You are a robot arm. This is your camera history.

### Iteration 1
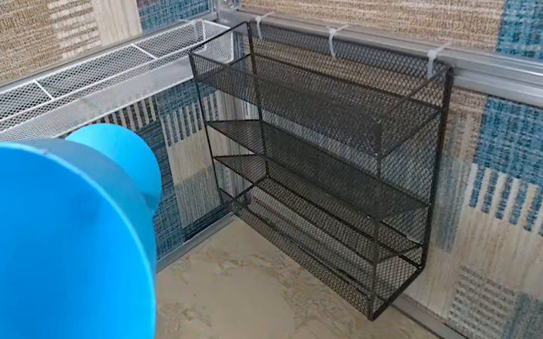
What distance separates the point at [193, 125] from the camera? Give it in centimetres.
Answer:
79.5 cm.
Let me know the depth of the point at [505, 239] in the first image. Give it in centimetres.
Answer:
58.3 cm.
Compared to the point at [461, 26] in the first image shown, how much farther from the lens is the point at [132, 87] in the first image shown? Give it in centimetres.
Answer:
8.5 cm.

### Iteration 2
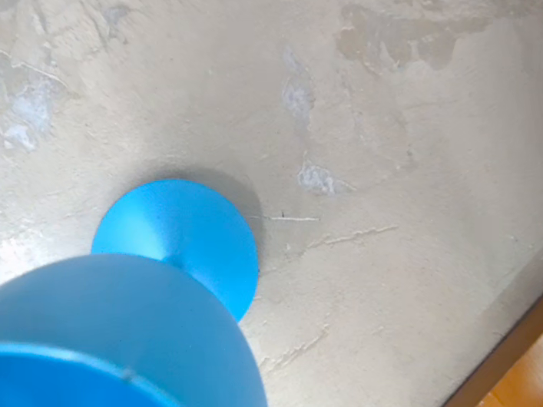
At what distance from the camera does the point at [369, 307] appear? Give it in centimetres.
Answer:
25.8 cm.
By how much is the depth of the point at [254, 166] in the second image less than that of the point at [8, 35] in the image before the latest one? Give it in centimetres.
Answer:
25.0 cm.
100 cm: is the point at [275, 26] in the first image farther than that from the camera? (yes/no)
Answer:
No.
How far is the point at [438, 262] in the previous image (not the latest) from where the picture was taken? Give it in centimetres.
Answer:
66.8 cm.
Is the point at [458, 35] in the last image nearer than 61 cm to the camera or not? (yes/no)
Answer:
Yes.
